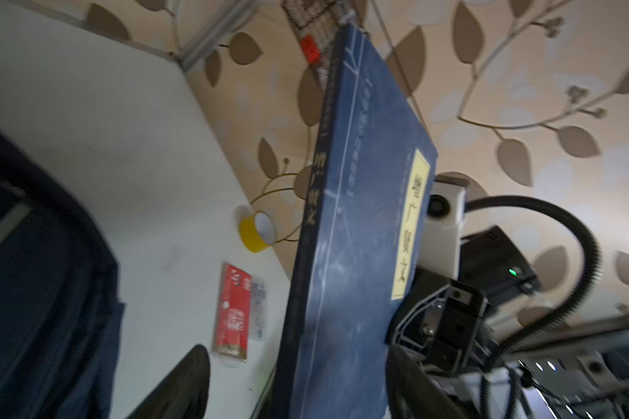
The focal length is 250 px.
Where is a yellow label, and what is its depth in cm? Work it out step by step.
Position in the image: (420, 165)
Endpoints: (394, 299), (422, 155)
Span in pixels = √((422 − 394)² + (299 − 155)²) = 147 px
Real span ≈ 9.8 cm
Distance from the camera = focal length × real span / span in pixels = 250 × 9.8 / 147 = 16.7 cm
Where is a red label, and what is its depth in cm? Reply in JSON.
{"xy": [234, 304], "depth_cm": 48.3}
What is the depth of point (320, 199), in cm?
9.4
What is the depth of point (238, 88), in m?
0.674
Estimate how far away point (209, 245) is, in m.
0.493
